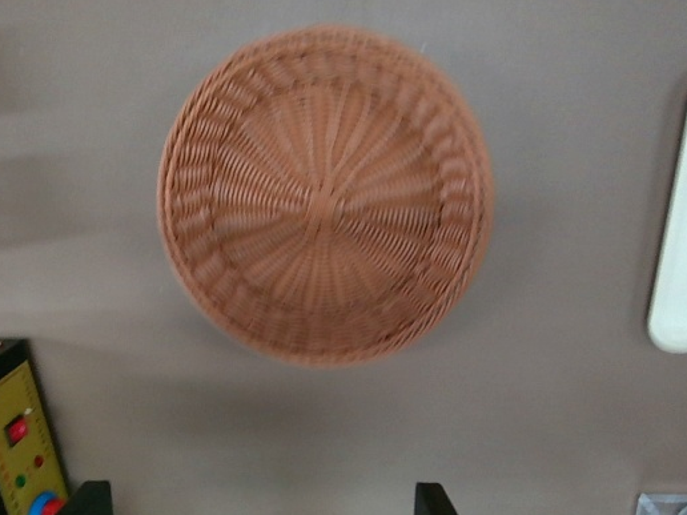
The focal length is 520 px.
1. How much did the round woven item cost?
I can't tell its price from a photo.
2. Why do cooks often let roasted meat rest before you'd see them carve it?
Resting helps the meat hold on to its juices when it's cut.
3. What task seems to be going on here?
Perhaps moving something into or out of a basket, though it's unclear
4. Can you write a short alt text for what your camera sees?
Round wicker basket on a grey surface, seen from above
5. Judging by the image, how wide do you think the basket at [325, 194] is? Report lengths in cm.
28.7 centimetres
